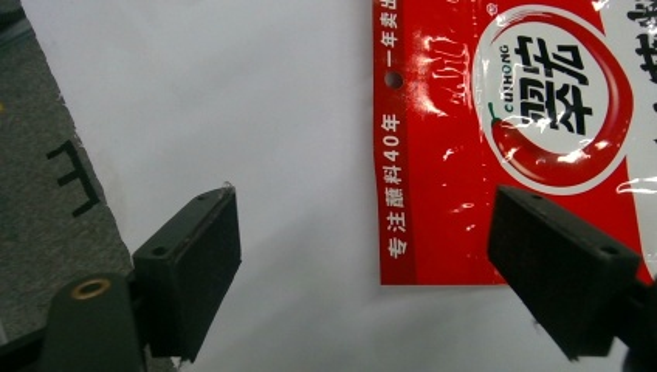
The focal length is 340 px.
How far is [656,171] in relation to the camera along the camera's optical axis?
0.129 meters

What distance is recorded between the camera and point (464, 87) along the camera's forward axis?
0.459ft

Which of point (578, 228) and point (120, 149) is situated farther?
point (120, 149)

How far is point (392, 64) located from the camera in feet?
0.455

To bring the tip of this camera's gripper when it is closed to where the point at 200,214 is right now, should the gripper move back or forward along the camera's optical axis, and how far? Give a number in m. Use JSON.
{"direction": "back", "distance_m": 0.034}

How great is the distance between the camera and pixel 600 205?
0.422 ft

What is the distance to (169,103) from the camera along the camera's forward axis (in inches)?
6.14

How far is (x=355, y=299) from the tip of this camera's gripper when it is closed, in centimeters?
3.9

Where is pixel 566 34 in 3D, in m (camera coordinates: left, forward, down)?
(-0.104, 0.145, -0.066)

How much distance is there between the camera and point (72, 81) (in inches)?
6.39

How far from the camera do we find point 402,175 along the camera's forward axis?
0.128m

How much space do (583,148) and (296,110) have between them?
0.390 feet

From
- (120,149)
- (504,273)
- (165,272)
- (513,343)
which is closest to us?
(165,272)

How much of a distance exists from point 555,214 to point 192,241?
0.081m

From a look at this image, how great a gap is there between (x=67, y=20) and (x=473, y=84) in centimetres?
20.2

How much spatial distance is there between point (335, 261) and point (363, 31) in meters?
0.107

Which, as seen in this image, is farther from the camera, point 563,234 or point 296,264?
point 296,264

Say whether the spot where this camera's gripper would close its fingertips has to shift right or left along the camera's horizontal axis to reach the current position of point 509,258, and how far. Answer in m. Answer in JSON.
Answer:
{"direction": "right", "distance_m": 0.038}

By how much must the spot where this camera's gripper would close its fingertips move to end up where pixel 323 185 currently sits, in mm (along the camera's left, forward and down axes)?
(12, 28, -8)

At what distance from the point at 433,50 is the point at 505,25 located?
0.120 feet

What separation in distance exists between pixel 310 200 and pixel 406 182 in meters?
0.040

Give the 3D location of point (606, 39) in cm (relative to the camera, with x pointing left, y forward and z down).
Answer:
(-12.0, 14.4, -6.3)

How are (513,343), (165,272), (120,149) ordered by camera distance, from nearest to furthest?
(165,272) → (513,343) → (120,149)

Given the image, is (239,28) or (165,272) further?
(239,28)

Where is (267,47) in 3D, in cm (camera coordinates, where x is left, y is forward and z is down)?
(2.9, 16.1, -6.7)

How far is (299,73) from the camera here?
156 millimetres

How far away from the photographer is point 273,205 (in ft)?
0.459
